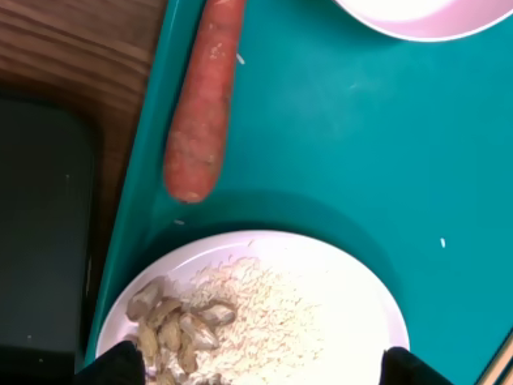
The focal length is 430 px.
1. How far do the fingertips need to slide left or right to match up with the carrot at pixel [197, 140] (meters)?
0.031 m left
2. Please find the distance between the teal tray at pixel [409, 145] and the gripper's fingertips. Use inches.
7.0 in
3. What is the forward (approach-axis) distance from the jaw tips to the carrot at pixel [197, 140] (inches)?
4.9 in
